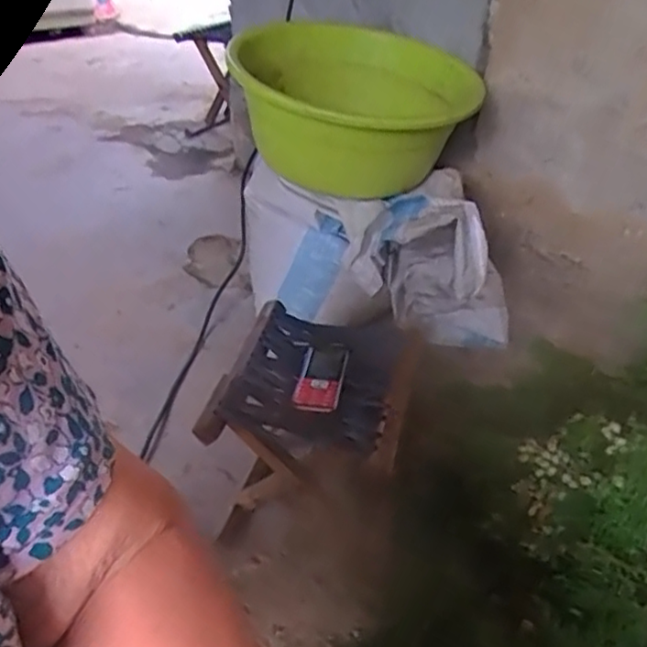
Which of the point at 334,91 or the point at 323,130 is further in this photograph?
the point at 334,91

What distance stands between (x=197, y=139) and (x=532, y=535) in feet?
5.51

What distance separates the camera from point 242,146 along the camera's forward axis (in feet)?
6.13

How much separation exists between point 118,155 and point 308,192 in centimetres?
106.9

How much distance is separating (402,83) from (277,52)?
0.26 meters

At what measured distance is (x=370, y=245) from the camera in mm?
1024

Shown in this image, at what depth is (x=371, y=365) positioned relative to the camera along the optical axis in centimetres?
84.3

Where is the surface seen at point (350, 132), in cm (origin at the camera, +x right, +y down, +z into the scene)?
(4.4, -30.9, 103.5)

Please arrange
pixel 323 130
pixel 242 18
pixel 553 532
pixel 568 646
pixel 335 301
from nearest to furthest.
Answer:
pixel 568 646, pixel 553 532, pixel 323 130, pixel 335 301, pixel 242 18

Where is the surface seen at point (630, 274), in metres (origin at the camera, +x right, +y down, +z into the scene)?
(0.517, -0.083, 1.079)

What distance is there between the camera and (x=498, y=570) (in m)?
0.74

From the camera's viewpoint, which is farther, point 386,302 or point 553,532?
point 386,302

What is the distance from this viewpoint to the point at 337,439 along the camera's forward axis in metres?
0.72

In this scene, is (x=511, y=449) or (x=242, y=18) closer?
(x=511, y=449)

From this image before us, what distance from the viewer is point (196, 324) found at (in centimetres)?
127.5

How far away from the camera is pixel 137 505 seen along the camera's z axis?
0.28 meters

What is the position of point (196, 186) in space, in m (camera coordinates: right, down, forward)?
(-0.347, -0.374, 1.748)

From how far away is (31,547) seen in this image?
0.783ft

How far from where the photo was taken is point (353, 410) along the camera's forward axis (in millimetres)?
759

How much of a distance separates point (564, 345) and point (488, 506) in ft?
1.64

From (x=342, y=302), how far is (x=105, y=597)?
89.1 centimetres

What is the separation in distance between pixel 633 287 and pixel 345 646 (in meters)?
0.73

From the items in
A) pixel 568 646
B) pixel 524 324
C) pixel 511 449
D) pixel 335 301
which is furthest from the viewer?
pixel 524 324
